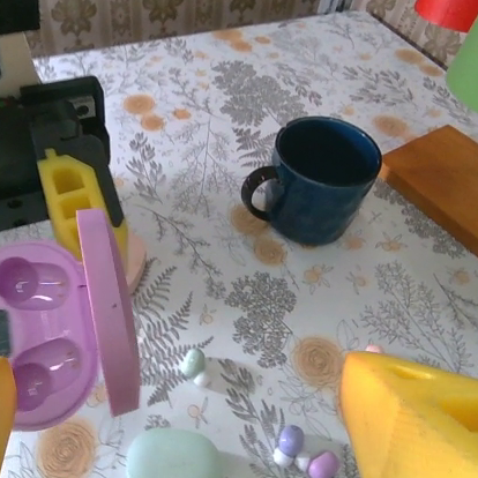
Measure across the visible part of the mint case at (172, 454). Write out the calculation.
Real size ≈ 5.7 cm
Endpoints: (127, 454), (219, 454)
Size in the image = 219 - 127 = 92 px
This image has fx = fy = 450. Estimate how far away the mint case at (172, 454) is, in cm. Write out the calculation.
Depth = focal length × real size / size in the image = 450 × 5.7 / 92 = 27.9 cm
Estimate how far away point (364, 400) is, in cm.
8.4
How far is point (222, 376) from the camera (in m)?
0.336
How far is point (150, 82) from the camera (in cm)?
59.1
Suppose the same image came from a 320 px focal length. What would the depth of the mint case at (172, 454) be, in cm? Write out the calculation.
Depth = focal length × real size / size in the image = 320 × 5.7 / 92 = 19.8 cm
